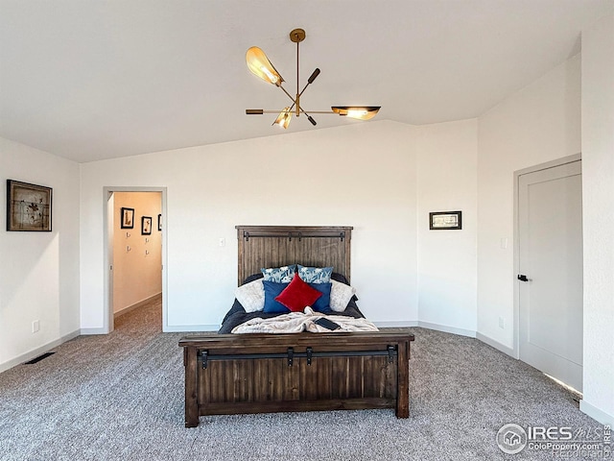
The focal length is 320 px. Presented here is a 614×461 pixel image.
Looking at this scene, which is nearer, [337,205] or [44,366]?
[44,366]

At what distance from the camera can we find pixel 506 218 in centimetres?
376

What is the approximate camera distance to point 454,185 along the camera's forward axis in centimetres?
441

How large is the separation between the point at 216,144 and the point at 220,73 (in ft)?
6.31

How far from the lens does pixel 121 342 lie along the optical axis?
13.3ft

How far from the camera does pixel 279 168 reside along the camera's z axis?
15.1 ft

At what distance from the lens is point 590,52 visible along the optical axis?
7.95 feet

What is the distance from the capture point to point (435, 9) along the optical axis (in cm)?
217

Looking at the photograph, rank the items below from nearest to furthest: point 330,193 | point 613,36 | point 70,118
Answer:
point 613,36, point 70,118, point 330,193

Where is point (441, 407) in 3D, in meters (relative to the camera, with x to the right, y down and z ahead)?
(1.06, 1.39, 2.52)

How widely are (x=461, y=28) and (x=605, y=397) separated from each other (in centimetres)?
289

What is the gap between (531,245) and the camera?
3.40 m

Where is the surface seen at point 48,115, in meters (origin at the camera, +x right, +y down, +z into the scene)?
(-2.35, -1.04, 2.90)

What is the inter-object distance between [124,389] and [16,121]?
8.57 ft

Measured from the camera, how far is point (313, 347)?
2.32 m

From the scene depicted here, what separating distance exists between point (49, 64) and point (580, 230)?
4416 millimetres

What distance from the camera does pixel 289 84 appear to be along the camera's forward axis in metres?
3.08

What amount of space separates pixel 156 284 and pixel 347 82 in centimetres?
589

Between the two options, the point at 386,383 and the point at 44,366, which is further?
the point at 44,366

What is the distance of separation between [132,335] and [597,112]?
542cm

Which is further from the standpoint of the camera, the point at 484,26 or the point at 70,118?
the point at 70,118

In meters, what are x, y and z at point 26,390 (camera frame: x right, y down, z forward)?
(-2.45, 1.40, 2.80)

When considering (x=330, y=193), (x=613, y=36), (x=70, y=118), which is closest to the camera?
(x=613, y=36)
